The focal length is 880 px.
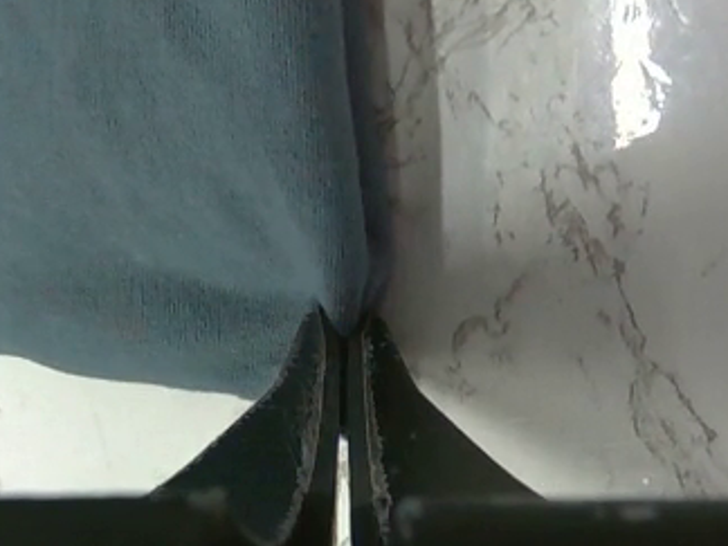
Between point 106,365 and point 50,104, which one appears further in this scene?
point 106,365

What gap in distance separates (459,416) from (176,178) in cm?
6.5

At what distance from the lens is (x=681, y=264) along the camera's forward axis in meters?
0.115

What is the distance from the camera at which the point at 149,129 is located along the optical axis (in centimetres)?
15.7

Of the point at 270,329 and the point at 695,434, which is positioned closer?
the point at 695,434

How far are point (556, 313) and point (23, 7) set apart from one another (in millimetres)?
118

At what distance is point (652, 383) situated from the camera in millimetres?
124

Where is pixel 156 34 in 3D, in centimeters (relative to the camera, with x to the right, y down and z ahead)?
(-3.6, -4.1, 14.8)

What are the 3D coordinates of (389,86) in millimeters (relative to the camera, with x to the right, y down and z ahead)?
(4, -28, 132)

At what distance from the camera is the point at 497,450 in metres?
0.147

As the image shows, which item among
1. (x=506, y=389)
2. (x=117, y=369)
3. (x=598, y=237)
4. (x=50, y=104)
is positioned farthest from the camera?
(x=117, y=369)

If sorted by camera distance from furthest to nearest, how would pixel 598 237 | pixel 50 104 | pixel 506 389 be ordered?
pixel 50 104, pixel 506 389, pixel 598 237

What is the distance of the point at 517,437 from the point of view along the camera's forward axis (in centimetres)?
14.3

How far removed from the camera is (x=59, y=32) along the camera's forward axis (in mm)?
165

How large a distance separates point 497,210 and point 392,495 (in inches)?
2.37

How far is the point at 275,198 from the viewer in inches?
5.63

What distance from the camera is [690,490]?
5.01 inches

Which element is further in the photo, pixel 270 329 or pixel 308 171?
pixel 270 329

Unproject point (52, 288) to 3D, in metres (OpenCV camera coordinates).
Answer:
(-0.072, 0.003, 0.202)

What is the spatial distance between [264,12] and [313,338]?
5.0 centimetres

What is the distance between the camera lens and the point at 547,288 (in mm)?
129

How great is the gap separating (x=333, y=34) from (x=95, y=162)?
66 mm

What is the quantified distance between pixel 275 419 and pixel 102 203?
3.60 inches
